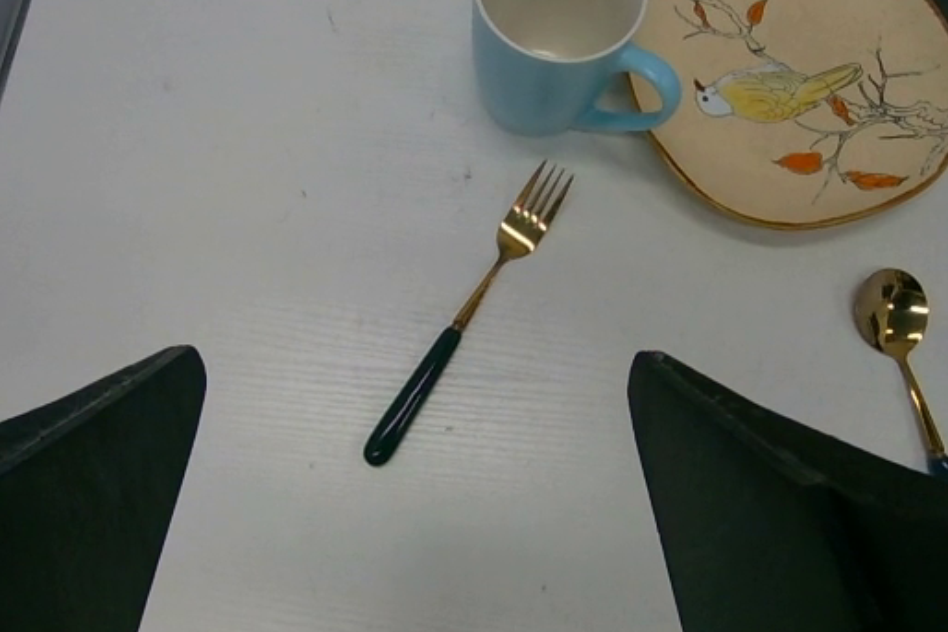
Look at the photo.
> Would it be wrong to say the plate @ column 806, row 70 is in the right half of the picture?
no
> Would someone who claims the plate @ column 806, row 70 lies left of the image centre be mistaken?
yes
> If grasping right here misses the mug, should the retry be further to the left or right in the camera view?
right
